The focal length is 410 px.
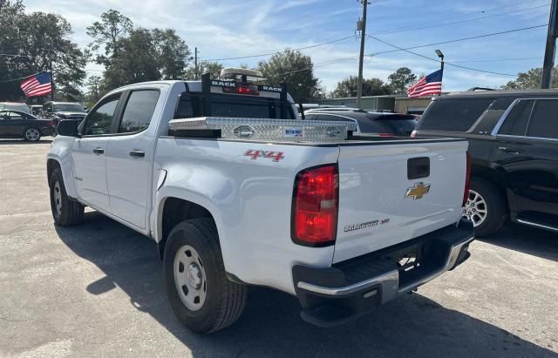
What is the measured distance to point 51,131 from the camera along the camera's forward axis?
20.0 meters

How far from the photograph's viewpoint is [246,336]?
119 inches

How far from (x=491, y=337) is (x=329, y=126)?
84.8 inches

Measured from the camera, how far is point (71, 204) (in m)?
5.43

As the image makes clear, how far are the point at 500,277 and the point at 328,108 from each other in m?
6.59

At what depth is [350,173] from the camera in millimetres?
2277

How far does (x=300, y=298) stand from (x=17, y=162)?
12.6m

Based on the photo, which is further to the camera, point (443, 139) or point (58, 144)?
point (58, 144)

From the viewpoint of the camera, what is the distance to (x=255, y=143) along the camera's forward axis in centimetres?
252

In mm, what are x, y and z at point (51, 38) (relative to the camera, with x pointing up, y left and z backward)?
(21707, 35257, -63094)

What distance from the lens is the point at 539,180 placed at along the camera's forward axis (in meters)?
4.82

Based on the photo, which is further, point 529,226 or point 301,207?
point 529,226

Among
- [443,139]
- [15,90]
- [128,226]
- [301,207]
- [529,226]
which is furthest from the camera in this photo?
[15,90]

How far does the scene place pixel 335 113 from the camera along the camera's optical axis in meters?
8.38

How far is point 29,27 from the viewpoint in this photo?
6112cm

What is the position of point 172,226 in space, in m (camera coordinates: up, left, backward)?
(-0.41, 0.92, -3.51)

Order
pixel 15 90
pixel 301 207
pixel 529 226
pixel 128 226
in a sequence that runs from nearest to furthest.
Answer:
pixel 301 207
pixel 128 226
pixel 529 226
pixel 15 90

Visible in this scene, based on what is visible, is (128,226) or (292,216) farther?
(128,226)

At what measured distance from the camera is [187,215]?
11.1 feet

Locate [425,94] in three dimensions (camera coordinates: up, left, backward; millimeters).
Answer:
(3767, -6543, -18172)

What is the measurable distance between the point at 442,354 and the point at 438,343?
0.14 metres

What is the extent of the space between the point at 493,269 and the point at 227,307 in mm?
3148

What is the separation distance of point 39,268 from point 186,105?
232cm
